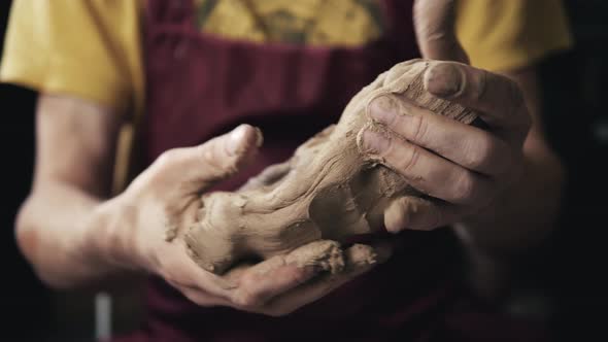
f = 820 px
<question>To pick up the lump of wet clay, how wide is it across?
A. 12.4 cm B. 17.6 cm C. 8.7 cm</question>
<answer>C</answer>
